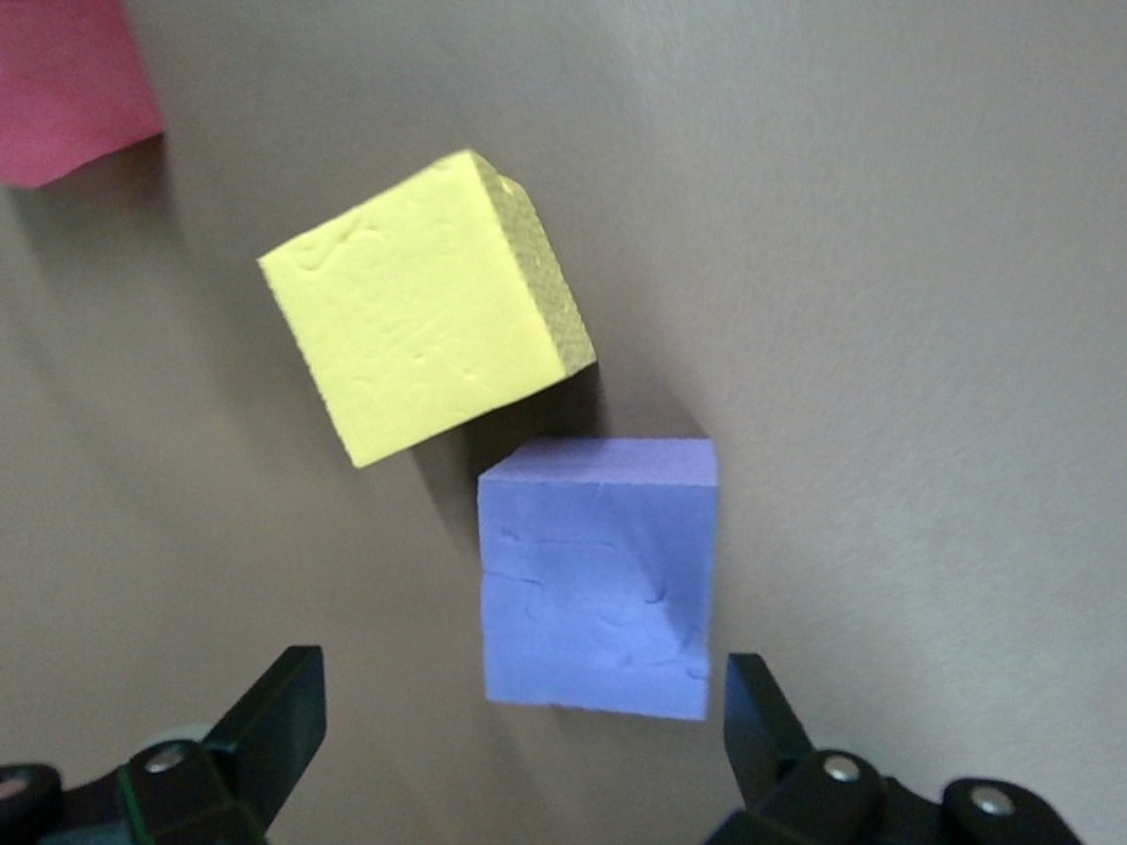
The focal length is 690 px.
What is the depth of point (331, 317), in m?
0.16
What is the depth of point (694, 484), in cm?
16.2
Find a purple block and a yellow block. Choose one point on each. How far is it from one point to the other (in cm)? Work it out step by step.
Purple block: at (596, 527), depth ≈ 16.7 cm
Yellow block: at (428, 307), depth ≈ 15.9 cm
Offset across the image ≈ 6.5 cm
Depth offset = 16.7 - 15.9 = 0.8 cm
Distance = √(offset across the image² + depth offset²) = √(6.5² + 0.8²) = 6.5 cm
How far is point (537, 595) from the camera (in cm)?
17.2
